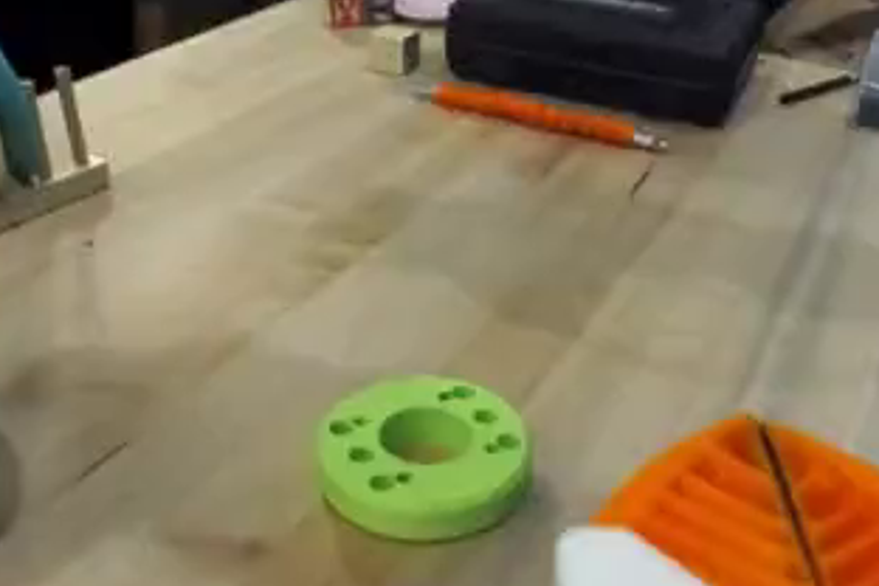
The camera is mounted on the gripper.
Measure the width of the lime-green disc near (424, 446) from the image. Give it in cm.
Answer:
The lime-green disc near (424, 446): about 8.3 centimetres.
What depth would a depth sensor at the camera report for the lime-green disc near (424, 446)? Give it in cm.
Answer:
Looks like 43.7 centimetres.
